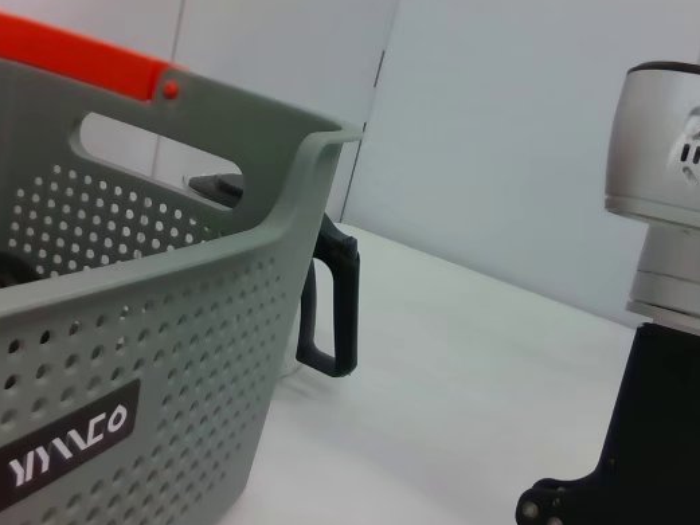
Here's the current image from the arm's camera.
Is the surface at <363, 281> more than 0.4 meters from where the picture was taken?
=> Yes.
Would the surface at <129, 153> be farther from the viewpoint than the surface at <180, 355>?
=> Yes.
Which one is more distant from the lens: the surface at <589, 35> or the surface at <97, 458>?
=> The surface at <589, 35>.
